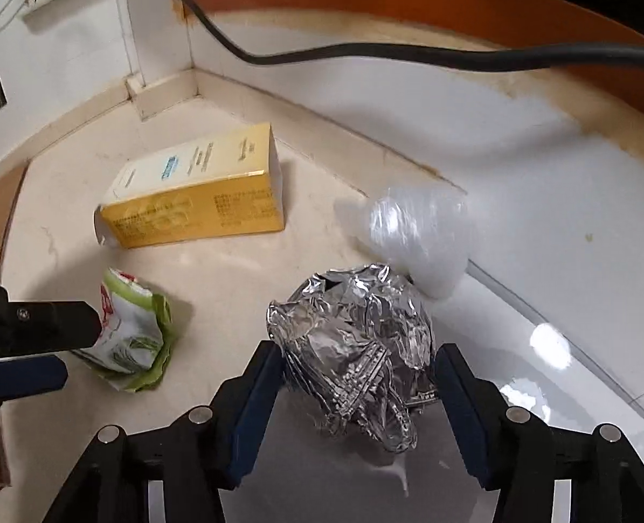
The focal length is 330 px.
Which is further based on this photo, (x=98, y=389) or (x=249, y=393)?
(x=98, y=389)

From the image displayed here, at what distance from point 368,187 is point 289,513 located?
191 mm

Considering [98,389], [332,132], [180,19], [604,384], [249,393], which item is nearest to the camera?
[249,393]

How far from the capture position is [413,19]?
122mm

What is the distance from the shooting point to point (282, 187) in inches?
8.15

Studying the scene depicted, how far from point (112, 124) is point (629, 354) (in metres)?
0.557

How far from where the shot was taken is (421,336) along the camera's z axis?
109mm

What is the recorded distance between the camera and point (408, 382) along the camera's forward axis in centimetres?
10.4

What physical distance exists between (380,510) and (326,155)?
21.8 centimetres

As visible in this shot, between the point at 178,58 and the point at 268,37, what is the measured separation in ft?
0.744

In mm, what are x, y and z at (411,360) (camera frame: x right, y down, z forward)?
(30, 34, 106)

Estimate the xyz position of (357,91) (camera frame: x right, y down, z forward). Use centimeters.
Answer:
(1.9, -10.3, 18.1)

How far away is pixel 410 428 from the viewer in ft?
0.328

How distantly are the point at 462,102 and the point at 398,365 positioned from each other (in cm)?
11.8

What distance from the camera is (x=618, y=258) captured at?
0.098m

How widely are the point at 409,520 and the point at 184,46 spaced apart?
0.509 meters

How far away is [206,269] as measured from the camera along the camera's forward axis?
17.2cm

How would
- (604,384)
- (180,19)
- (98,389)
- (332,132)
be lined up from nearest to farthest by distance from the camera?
(604,384)
(98,389)
(332,132)
(180,19)

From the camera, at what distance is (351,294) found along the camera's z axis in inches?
4.56

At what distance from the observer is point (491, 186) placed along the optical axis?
14.1cm

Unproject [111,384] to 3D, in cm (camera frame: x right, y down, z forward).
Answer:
(-10.4, 5.8, 12.8)

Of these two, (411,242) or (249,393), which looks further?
(411,242)

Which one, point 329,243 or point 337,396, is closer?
point 337,396
